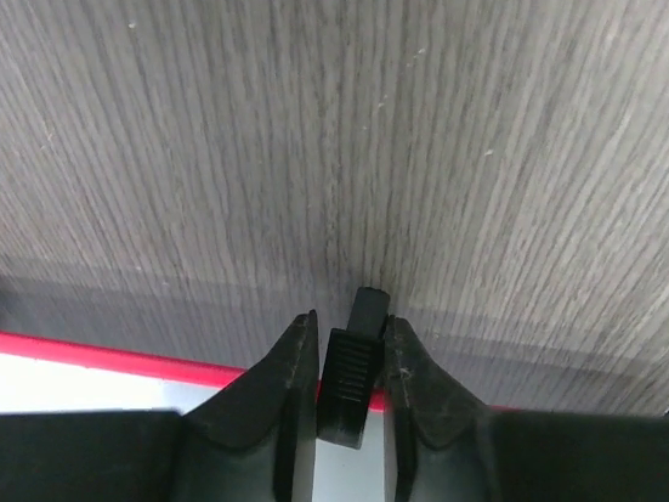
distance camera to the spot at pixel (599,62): 3.6 inches.
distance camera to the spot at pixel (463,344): 6.4 inches.
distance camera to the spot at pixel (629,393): 6.5 inches.
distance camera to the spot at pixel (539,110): 4.0 inches.
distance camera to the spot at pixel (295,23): 3.8 inches.
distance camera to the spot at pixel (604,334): 5.8 inches.
